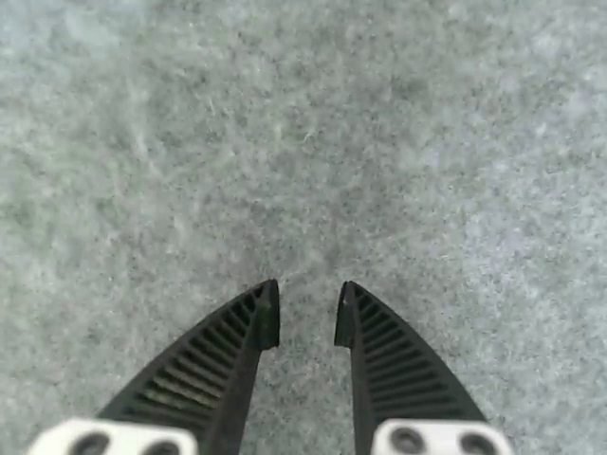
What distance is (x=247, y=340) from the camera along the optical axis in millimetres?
101

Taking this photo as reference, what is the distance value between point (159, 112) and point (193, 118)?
1.1cm

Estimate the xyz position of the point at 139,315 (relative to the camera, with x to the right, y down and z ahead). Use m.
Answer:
(-0.048, 0.028, 0.130)

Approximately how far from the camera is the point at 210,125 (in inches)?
5.35

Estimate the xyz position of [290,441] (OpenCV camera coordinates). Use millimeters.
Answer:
(-3, 67, 132)

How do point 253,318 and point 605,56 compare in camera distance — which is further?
point 605,56

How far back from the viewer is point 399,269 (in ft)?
0.453

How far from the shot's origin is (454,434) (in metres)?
0.072

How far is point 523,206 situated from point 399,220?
0.137 ft

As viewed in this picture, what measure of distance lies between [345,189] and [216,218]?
0.138ft

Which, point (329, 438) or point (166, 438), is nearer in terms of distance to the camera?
point (166, 438)

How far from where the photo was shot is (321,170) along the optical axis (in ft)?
0.453

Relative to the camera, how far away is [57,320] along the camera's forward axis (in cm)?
12.8

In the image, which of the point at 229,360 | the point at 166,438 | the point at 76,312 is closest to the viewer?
the point at 166,438

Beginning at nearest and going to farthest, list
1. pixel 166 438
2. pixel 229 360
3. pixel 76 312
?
pixel 166 438 < pixel 229 360 < pixel 76 312

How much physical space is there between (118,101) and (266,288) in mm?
75

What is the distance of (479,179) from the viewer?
14.2 centimetres

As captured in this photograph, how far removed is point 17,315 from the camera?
12.8 centimetres

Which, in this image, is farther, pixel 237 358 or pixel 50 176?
pixel 50 176

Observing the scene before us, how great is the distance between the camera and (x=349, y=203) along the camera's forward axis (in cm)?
13.8

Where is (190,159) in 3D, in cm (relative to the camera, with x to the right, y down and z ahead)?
(-3.4, -2.0, 13.5)

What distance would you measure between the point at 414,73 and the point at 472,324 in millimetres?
84

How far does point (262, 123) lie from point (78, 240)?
6.7 cm
